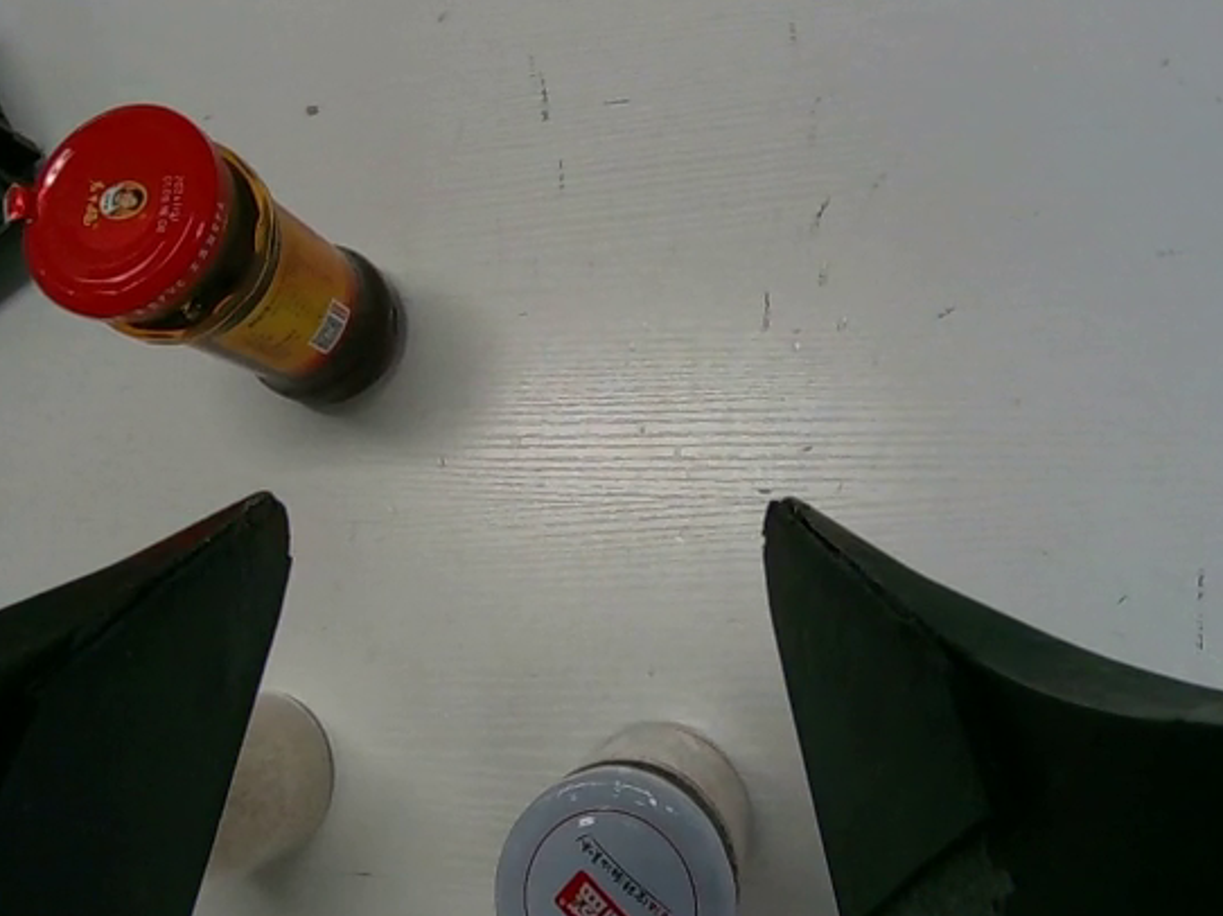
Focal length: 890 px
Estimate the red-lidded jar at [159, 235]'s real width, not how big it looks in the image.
about 5.9 centimetres
